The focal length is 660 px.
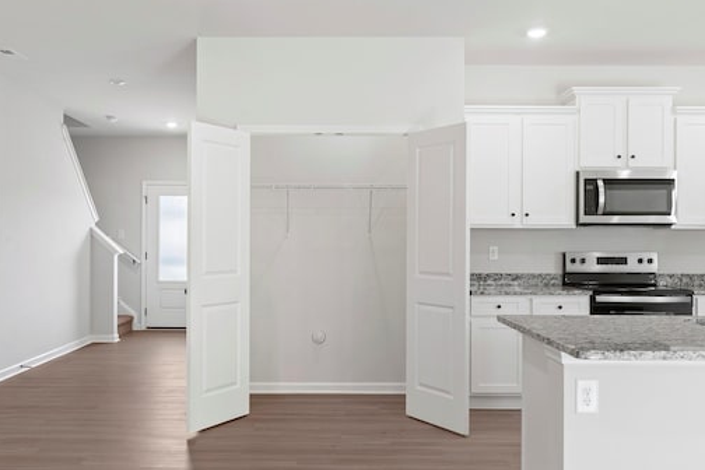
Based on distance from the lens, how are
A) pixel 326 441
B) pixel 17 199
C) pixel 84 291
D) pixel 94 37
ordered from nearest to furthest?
pixel 326 441 < pixel 94 37 < pixel 17 199 < pixel 84 291

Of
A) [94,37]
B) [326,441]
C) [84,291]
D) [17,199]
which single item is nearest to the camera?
[326,441]

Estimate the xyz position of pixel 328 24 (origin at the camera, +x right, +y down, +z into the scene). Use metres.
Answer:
(-0.17, -1.48, 4.71)

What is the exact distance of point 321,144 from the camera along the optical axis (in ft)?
18.3

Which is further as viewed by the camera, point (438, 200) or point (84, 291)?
point (84, 291)

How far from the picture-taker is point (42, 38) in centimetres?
499

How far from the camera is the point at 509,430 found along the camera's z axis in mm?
4450

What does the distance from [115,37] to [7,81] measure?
1.85m

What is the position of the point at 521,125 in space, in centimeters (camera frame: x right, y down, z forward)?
(131, -86, 524)

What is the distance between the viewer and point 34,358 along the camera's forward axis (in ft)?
21.8

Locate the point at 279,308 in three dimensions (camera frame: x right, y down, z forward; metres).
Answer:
(-0.62, 0.62, 5.52)

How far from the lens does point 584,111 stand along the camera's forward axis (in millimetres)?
5269

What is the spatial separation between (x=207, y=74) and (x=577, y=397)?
373 cm

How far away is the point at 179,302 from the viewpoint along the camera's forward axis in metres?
9.74

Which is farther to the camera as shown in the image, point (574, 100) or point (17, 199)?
point (17, 199)

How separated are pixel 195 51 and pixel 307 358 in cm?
267

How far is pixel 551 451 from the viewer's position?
2.37 m

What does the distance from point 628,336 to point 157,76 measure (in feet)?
16.5

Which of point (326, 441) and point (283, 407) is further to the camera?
point (283, 407)

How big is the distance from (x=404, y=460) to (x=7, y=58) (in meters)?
4.55

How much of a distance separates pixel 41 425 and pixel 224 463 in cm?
161

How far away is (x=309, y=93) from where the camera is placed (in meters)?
4.98

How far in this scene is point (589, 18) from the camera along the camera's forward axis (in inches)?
180
